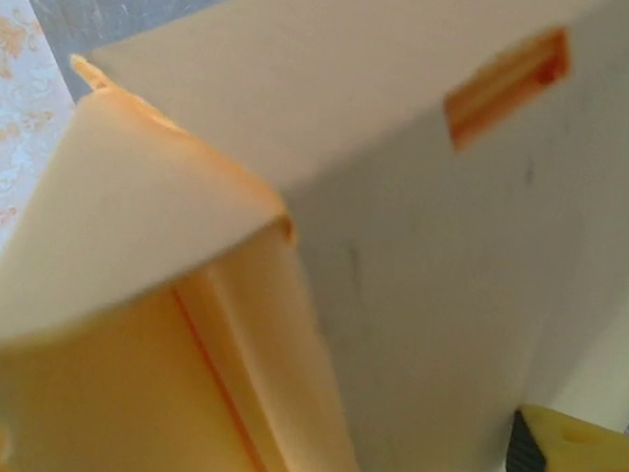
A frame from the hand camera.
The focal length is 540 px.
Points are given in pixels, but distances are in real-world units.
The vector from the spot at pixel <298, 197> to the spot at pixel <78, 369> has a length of 2.4 cm.
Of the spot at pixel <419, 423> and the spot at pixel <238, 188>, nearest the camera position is the spot at pixel <238, 188>.
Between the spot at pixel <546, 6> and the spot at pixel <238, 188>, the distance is 4.3 cm.
